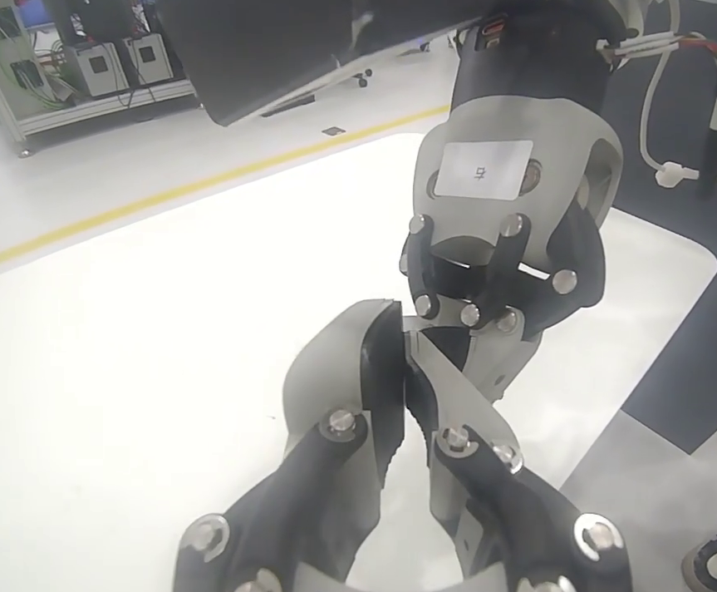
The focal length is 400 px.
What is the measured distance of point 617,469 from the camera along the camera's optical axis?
97.6cm

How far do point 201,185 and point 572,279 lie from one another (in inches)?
95.67

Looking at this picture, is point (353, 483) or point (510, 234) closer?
point (353, 483)

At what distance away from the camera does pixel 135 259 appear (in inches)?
20.67

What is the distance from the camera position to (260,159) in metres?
2.530

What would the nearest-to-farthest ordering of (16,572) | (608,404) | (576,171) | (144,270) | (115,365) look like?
1. (576,171)
2. (16,572)
3. (608,404)
4. (115,365)
5. (144,270)

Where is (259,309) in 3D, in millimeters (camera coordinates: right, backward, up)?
(-105, -440, -15)

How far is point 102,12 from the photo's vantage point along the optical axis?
9.076 ft

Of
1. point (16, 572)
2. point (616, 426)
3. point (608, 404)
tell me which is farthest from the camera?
point (616, 426)

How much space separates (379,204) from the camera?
60.2 centimetres

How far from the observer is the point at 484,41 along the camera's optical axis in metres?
0.142

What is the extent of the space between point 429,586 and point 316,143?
2739mm

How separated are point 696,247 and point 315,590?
0.637 m

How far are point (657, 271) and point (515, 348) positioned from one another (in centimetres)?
44.2

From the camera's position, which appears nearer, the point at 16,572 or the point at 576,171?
the point at 576,171

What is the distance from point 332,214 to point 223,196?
0.584ft

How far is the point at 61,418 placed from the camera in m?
0.349

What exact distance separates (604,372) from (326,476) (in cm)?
35.5

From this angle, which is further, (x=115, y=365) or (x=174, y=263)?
(x=174, y=263)

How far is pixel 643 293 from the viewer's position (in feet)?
1.380

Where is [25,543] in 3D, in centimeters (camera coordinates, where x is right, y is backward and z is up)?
(-23.3, -26.8, -16.9)

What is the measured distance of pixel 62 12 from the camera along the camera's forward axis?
277.9cm

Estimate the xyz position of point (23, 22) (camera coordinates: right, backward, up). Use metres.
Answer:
(-1.922, -2.472, 1.566)
